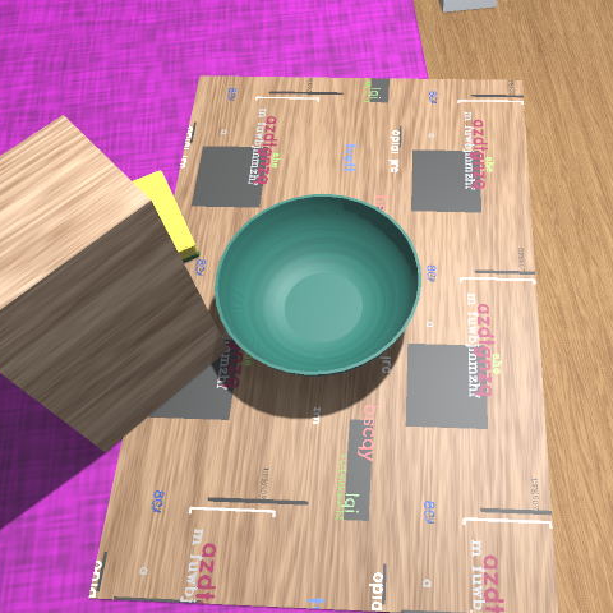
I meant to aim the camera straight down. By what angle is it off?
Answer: around 28°
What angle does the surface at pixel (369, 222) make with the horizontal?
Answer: around 65°
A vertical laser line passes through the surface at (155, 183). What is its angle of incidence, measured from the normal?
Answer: around 0°
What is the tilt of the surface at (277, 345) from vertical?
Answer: around 53°
